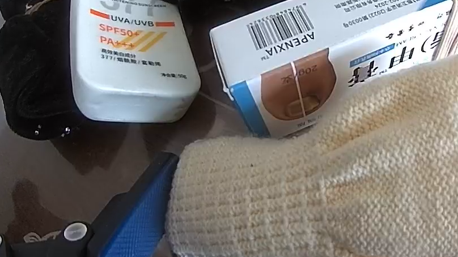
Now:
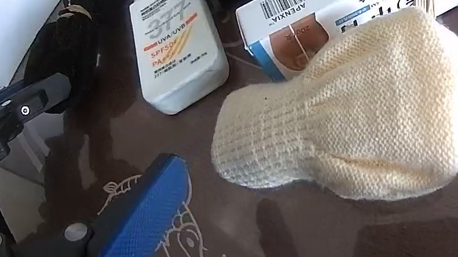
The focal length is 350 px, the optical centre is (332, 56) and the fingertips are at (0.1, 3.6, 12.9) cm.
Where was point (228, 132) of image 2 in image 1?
[192, 205]
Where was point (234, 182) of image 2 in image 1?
out of view
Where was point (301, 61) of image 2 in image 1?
[293, 110]
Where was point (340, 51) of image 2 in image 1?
[373, 108]
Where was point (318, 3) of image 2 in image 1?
[334, 34]
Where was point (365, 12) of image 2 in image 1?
[387, 53]
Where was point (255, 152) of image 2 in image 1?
[237, 242]
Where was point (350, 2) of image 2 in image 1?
[375, 38]
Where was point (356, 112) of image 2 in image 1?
[404, 202]
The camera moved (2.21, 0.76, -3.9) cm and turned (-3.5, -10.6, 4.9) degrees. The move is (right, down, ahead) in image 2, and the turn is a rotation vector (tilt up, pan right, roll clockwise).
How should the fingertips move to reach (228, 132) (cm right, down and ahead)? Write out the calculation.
In image 1: (192, 205)
Lens distortion: too large to triangulate
Depth by eye ≈ 12.9 cm
Right of the camera ≈ -4.0 cm
Down from the camera ≈ 3.0 cm
Offset = (right, down, depth) - fingertips = (-4.0, 3.0, 12.9) - (0.1, 3.6, 12.9) = (-4.1, -0.6, 0.0) cm
Between the fingers? maybe
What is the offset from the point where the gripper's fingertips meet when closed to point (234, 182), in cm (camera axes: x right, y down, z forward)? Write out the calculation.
In image 1: out of view, so can't triangulate
Depth by eye ≈ 13.0 cm
Right of the camera ≈ -3.9 cm
Down from the camera ≈ 5.1 cm
Offset = (right, down, depth) - fingertips = (-3.9, 5.1, 13.0) - (0.1, 3.6, 12.9) = (-4.0, 1.5, 0.1) cm
Between the fingers? maybe
